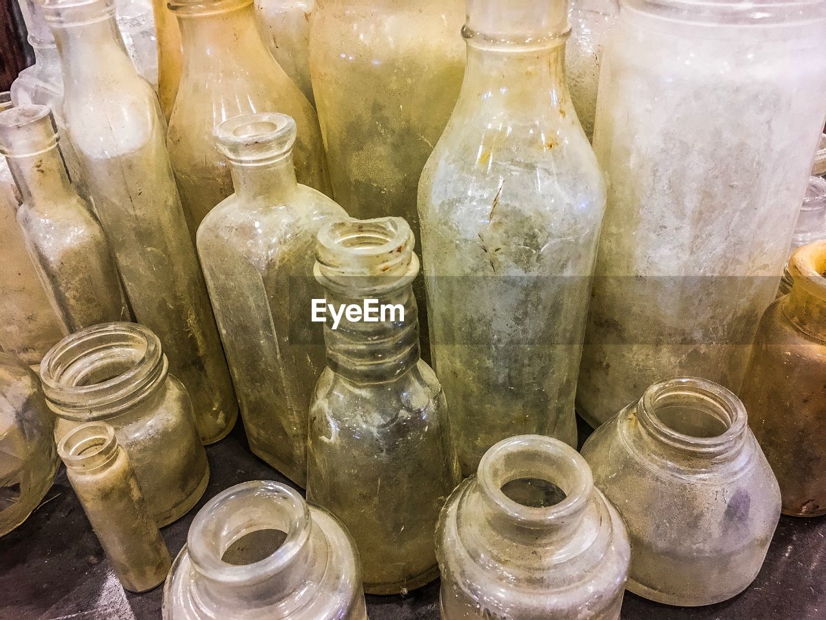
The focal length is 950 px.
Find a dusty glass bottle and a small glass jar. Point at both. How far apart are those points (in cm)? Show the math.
Dusty glass bottle: at (377, 406), depth ≈ 30.5 cm
Small glass jar: at (688, 491), depth ≈ 30.6 cm
Difference across the image ≈ 10.4 cm
Depth difference = 30.6 - 30.5 = 0.1 cm
Distance = sqrt(difference across the image^2 + depth difference^2) = sqrt(10.4^2 + 0.1^2) = 10.4 cm
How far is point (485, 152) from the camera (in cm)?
30.6
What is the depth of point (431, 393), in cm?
31.4
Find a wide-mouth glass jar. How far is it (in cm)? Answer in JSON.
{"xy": [131, 408], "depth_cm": 34.8}
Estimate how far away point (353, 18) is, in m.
0.34
